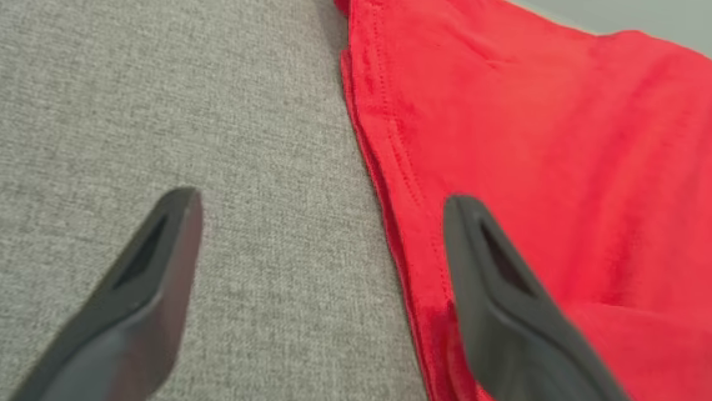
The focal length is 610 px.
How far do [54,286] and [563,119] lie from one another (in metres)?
0.222

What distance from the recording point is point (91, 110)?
0.570 ft

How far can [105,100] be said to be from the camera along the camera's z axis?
17.9cm

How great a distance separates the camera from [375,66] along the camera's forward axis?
24.0cm

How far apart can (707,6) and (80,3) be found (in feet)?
2.606

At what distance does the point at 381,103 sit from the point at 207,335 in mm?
117

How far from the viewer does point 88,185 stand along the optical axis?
0.519 ft

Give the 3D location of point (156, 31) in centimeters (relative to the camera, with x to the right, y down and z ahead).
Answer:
(-7.1, -6.0, 20.9)

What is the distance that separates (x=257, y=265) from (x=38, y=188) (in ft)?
0.201

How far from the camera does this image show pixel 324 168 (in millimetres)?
204

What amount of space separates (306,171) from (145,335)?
0.123m

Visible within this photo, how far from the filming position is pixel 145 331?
8.0 cm

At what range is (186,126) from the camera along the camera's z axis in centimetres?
18.7

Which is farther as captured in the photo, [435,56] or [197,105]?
[435,56]

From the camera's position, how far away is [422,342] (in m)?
0.175

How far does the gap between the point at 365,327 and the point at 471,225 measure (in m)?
0.081

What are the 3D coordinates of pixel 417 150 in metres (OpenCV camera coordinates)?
(0.022, -0.018, 0.226)

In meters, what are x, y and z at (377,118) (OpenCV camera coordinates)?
(0.008, -0.030, 0.227)

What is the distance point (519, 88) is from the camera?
0.285 meters

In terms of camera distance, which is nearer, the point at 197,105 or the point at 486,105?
the point at 197,105

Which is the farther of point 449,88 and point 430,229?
point 449,88
